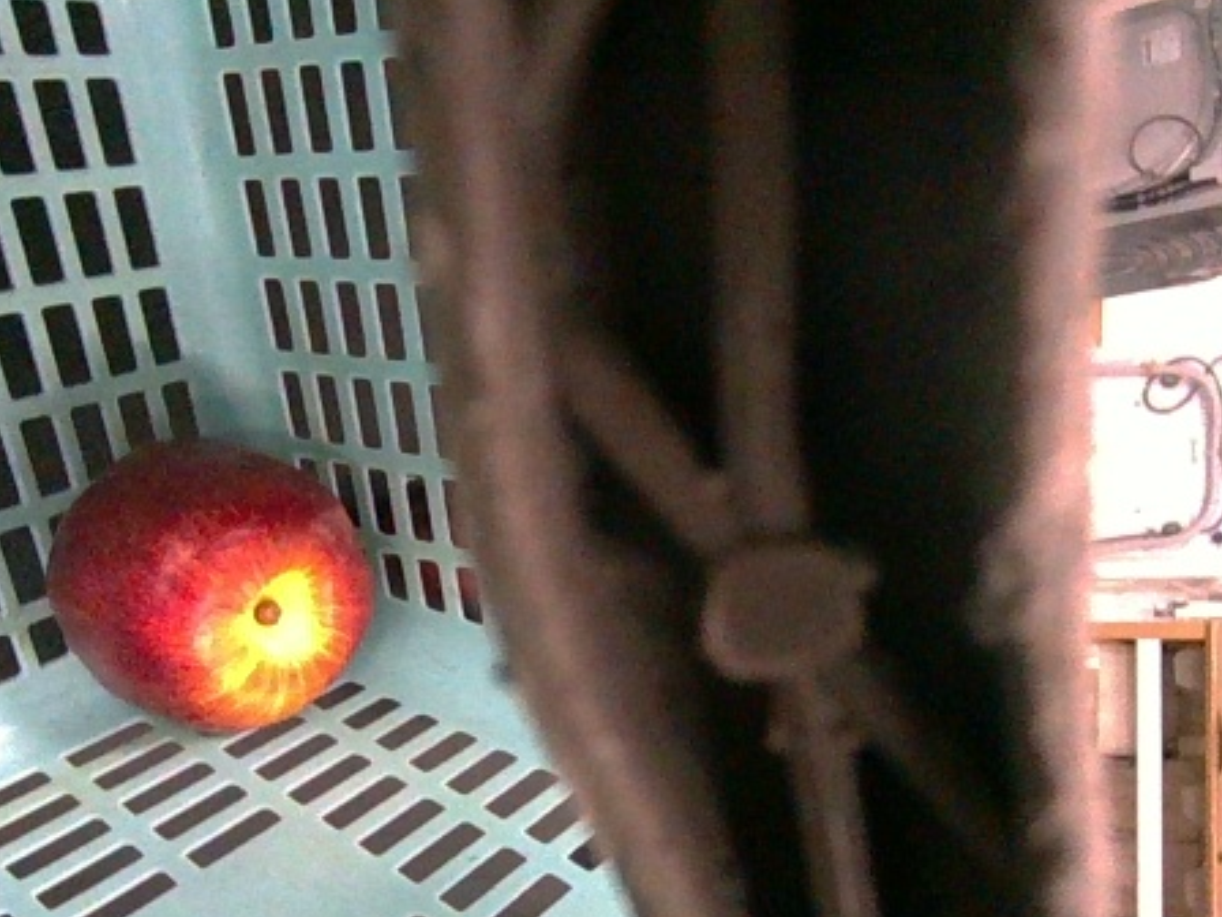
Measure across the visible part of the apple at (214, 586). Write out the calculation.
Real size ≈ 8.0 cm
Endpoints: (55, 533), (363, 636)
Apparent size = √((363 - 55)² + (636 - 533)²) = 325 px
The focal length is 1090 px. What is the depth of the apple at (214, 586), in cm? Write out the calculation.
Distance from the camera = focal length · real size / apparent size = 1090 · 8.0 / 325 = 26.8 cm
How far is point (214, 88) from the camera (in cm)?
28.7
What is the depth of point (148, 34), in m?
0.28
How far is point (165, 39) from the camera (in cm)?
28.1
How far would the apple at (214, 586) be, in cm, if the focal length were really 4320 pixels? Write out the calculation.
Distance from the camera = focal length · real size / apparent size = 4320 · 8.0 / 325 = 106.3 cm
